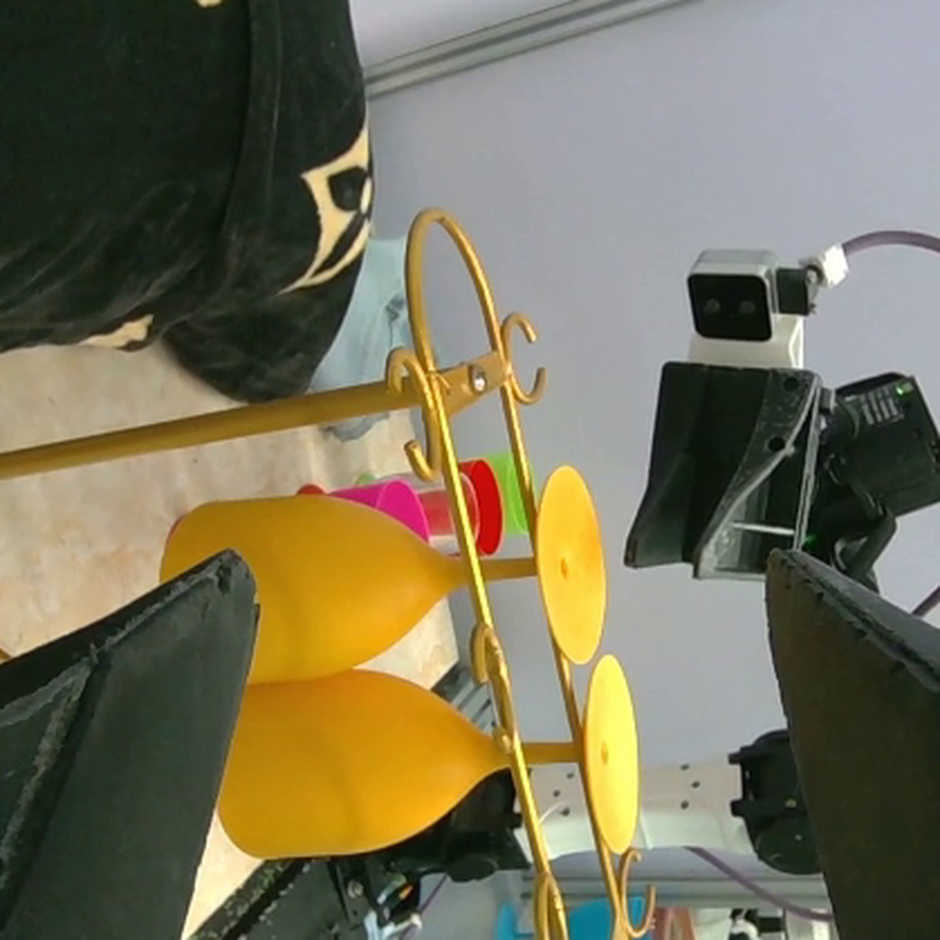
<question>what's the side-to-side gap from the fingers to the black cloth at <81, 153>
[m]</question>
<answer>Left by 0.170 meters.</answer>
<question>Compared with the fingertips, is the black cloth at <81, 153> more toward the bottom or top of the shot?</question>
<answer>Top.</answer>
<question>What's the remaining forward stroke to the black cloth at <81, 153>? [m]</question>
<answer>0.230 meters.</answer>
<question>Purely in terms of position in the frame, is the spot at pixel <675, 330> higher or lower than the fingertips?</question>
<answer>Higher.</answer>
